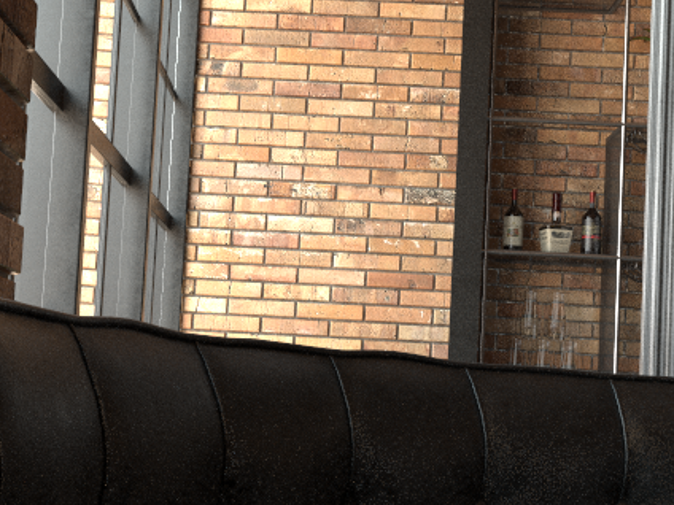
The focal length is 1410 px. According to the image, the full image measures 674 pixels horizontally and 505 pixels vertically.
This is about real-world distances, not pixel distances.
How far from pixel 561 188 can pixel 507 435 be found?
5.22 meters

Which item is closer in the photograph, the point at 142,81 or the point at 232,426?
the point at 232,426

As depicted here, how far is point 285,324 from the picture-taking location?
589 cm

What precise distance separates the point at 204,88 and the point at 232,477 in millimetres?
5157

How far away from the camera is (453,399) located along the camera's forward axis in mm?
1203

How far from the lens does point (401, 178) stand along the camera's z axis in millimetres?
5966

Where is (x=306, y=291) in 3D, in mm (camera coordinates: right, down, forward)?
(-131, 164, 5906)

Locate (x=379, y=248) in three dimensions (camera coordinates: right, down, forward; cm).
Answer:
(18, -2, 592)

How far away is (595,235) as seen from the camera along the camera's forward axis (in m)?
6.11

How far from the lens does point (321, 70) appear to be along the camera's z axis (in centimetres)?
601

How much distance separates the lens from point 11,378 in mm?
606

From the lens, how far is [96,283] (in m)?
4.19

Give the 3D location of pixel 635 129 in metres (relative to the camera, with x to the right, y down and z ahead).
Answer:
(1.29, -0.53, 6.16)

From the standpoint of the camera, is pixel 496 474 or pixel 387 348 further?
pixel 387 348

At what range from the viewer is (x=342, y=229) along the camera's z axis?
5.94 metres

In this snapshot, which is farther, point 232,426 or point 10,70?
point 10,70

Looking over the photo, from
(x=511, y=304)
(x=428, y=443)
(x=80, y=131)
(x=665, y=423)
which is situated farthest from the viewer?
(x=511, y=304)

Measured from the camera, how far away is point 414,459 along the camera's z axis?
1133 millimetres

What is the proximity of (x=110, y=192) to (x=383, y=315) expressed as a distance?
183cm

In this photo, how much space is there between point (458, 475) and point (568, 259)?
510 centimetres

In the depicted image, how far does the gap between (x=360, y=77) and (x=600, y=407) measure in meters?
4.76

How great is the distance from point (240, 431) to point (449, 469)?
0.28 metres

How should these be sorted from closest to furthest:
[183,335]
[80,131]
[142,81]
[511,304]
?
[183,335] → [80,131] → [142,81] → [511,304]
